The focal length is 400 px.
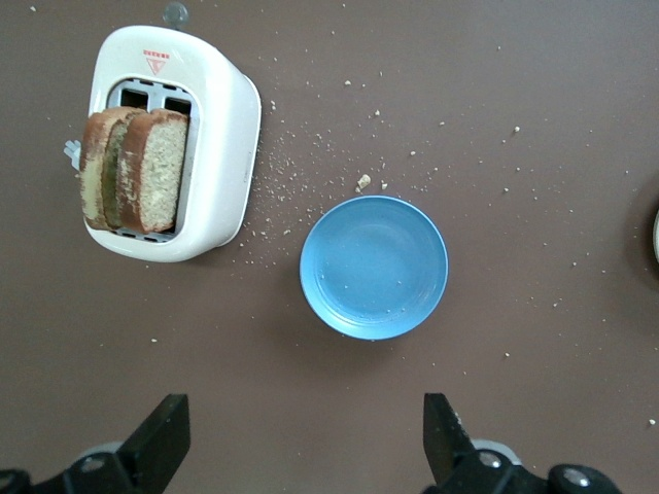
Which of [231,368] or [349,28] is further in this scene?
[231,368]

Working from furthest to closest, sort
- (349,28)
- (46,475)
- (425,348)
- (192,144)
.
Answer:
(46,475) → (425,348) → (349,28) → (192,144)

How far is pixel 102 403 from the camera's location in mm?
598

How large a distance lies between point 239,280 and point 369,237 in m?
0.192

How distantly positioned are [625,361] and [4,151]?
0.919 metres

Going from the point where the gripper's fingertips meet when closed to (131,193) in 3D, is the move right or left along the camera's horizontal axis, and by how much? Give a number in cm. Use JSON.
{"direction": "left", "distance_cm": 14.8}

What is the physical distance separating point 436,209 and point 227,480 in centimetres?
52.1

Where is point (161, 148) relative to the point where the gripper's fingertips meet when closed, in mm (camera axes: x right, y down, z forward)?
(-134, -149, 170)

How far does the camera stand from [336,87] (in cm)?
51.5

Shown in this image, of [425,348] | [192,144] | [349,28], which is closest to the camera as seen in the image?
[192,144]

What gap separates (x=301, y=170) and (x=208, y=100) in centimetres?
18.4

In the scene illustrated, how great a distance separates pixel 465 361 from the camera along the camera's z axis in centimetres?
58.0

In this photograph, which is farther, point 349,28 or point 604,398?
point 604,398

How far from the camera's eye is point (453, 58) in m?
0.507

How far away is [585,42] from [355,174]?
333mm

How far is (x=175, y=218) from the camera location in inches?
15.68

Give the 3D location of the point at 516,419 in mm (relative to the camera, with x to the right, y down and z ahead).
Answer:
(275, 252, 594)

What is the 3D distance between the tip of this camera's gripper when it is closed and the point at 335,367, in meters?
0.434

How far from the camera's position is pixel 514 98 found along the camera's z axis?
0.514 meters

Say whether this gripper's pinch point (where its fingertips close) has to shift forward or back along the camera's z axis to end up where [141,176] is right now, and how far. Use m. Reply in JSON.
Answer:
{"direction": "forward", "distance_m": 0.149}

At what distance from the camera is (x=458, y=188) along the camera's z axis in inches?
21.09

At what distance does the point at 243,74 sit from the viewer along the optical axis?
1.521ft

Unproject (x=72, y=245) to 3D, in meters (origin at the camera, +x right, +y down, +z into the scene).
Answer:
(-0.366, -0.008, 0.556)

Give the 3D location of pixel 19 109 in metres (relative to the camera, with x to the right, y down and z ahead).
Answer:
(-0.415, -0.188, 0.524)

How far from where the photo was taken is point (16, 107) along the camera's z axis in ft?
1.718

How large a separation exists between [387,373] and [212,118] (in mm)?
417

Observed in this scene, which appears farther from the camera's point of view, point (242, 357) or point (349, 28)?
point (242, 357)
